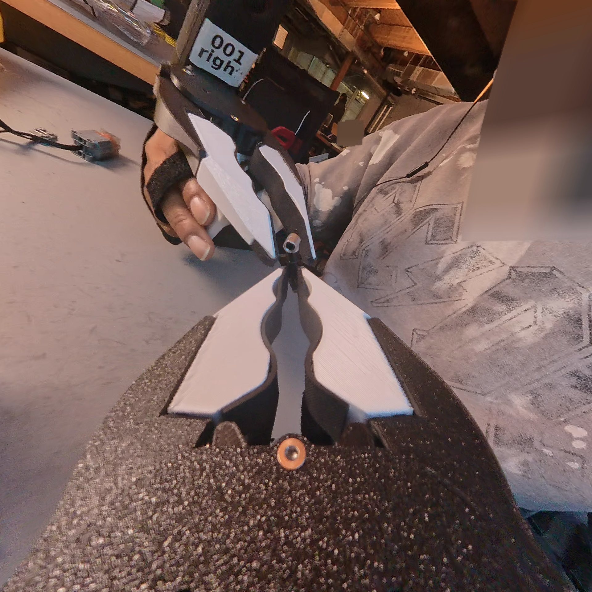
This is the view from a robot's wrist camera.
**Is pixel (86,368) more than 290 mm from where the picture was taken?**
no

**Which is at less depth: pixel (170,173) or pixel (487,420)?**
pixel (170,173)

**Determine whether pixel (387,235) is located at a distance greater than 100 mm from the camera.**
yes

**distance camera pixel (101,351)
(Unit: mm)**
160

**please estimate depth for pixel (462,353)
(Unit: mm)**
200

